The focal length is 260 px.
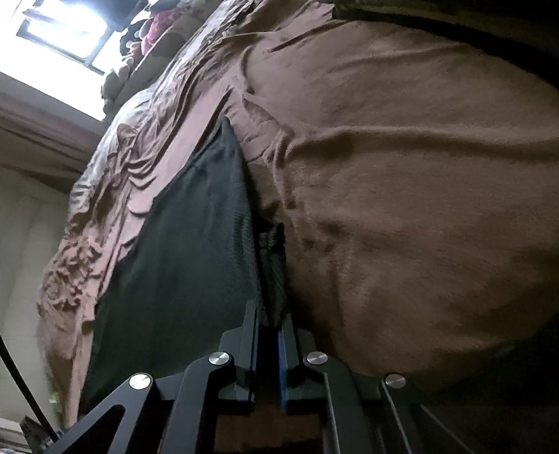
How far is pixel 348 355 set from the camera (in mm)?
116

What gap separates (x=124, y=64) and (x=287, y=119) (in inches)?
63.26

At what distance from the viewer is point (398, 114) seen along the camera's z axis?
15.1 centimetres

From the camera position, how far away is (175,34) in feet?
3.737

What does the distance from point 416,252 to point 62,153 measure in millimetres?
1822

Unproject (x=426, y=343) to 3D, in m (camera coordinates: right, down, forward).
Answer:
(0.065, 0.049, 0.096)

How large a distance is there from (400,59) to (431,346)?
0.197 m

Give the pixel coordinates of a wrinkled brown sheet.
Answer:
(123, 179)

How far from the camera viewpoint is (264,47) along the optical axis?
13.79 inches

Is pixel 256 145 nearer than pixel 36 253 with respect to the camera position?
Yes

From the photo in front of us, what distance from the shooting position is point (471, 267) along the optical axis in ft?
0.313

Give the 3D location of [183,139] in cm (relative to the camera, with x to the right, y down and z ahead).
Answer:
(-17.0, -15.9, 44.1)

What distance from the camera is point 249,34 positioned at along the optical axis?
16.47 inches

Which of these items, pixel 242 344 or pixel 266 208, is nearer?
pixel 242 344

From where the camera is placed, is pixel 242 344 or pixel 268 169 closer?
pixel 242 344

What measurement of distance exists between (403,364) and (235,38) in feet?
1.927

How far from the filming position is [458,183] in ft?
0.379

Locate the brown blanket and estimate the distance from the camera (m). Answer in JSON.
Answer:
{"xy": [416, 192], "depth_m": 0.130}

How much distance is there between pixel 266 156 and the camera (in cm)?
21.1
